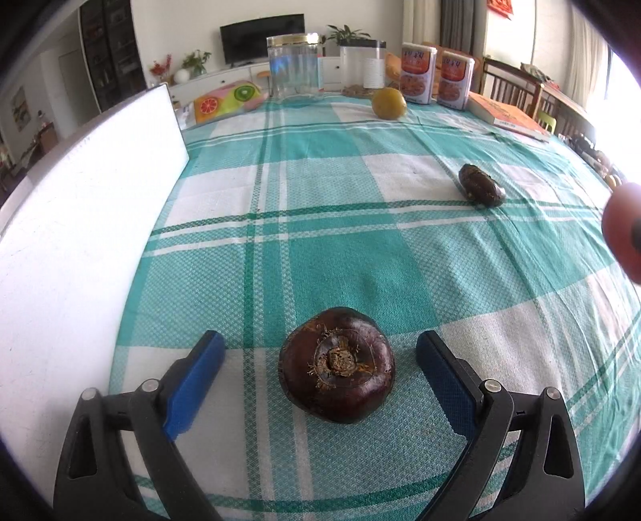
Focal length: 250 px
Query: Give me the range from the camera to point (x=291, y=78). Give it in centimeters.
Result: 32.1 cm
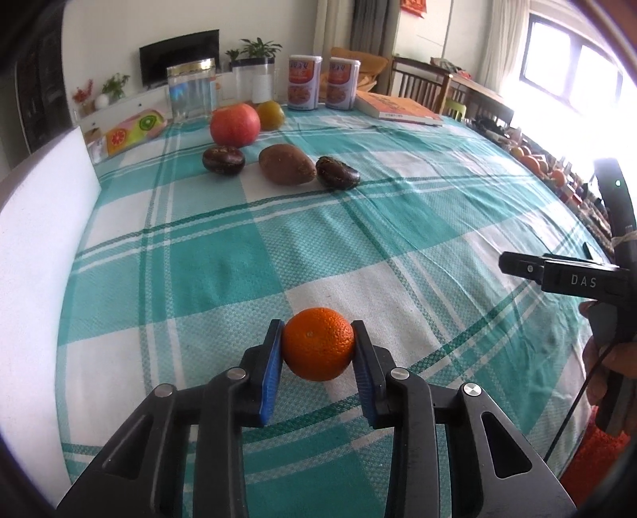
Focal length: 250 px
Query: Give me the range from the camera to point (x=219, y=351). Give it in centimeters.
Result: 12.5 cm
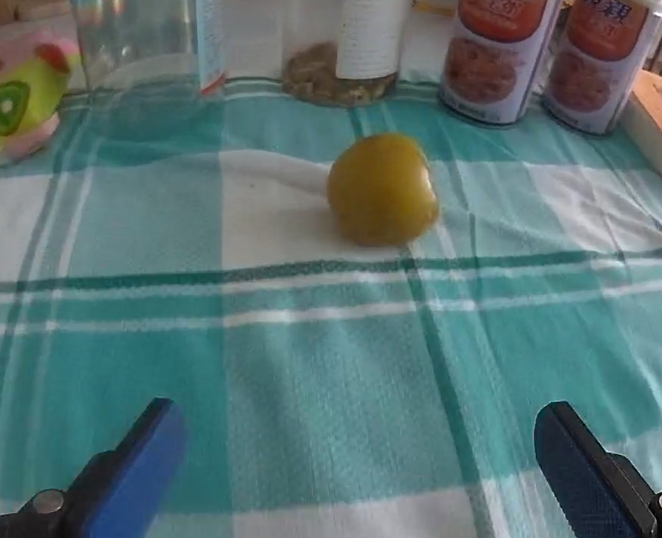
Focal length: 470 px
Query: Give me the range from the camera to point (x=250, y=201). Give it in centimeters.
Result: 21.9 cm
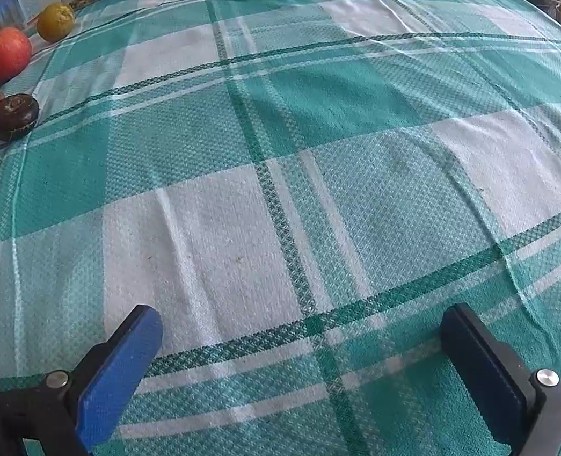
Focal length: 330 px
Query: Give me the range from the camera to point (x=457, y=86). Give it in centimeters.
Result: 17.5 cm
